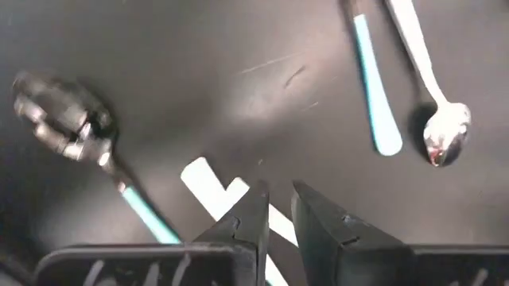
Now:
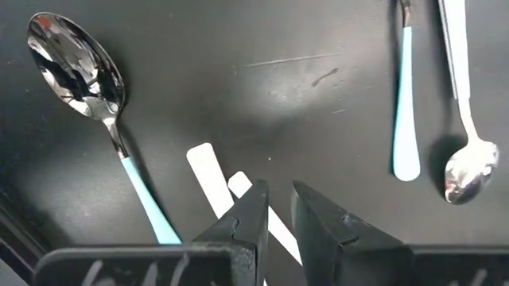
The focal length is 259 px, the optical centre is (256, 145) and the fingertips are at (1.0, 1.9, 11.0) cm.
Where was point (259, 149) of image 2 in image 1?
[249, 154]
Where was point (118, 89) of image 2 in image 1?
[108, 125]
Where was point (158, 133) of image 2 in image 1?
[152, 158]
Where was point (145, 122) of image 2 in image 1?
[138, 151]
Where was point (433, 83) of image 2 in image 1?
[394, 61]
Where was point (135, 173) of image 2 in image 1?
[139, 203]
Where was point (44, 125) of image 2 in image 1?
[44, 177]
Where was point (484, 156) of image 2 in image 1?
[457, 117]
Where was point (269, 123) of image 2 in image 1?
[253, 129]
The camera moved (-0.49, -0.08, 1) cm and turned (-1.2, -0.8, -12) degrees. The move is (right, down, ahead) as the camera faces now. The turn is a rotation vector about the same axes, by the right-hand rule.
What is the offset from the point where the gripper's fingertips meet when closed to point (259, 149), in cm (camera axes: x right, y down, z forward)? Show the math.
Same point in image 1: (249, 154)
Lens distortion: small
With the camera's turn undone = (249, 154) rotated by (1.2, 0.8, 12) degrees = (251, 147)
Disparity in x = 251 - 259 = -8 px, too small to triangulate
Estimated depth ≈ 15.6 cm
Right of the camera = (x - centre x) × depth / focal length = (259 - 256) × 15.6 / 259 = 0.2 cm
Down from the camera = (y - centre y) × depth / focal length = (149 - 145) × 15.6 / 259 = 0.2 cm
Offset = (right, down, depth) - fingertips = (0.2, 0.2, 15.6) - (1.0, 1.9, 11.0) = (-0.8, -1.7, 4.6) cm
Between the fingers? no
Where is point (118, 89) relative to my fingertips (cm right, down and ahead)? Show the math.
Same point in image 1: (108, 125)
Lens distortion: small
With the camera's turn undone = (108, 125) rotated by (1.2, 0.8, 12) degrees = (120, 90)
Disparity in x = 120 - 118 = 2 px, too small to triangulate
Estimated depth ≈ 13.2 cm
Right of the camera = (x - centre x) × depth / focal length = (118 - 256) × 13.2 / 259 = -7.0 cm
Down from the camera = (y - centre y) × depth / focal length = (89 - 145) × 13.2 / 259 = -2.9 cm
Offset = (right, down, depth) - fingertips = (-7.0, -2.9, 13.2) - (1.0, 1.9, 11.0) = (-8.0, -4.8, 2.2) cm
Between the fingers? no
